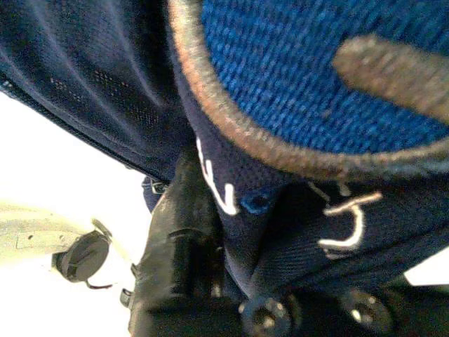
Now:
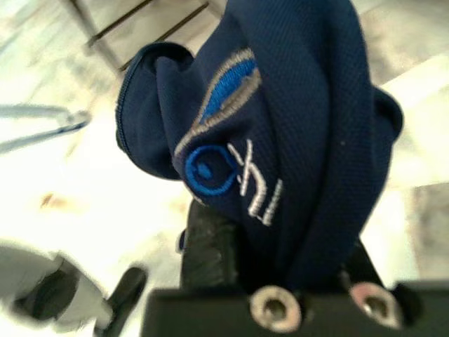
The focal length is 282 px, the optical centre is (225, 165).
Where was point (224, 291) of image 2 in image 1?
on the gripper
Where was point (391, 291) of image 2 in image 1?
on the gripper
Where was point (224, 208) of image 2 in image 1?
moved
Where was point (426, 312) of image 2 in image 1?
on the gripper
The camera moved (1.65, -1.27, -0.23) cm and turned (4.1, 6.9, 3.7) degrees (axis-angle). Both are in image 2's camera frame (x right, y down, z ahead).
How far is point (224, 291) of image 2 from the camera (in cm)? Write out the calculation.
Match in image 1: it moves with the camera, so can't triangulate
Estimated depth ≈ 6.3 cm
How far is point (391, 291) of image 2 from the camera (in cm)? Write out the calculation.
Match in image 1: it moves with the camera, so can't triangulate
Estimated depth ≈ 6.4 cm
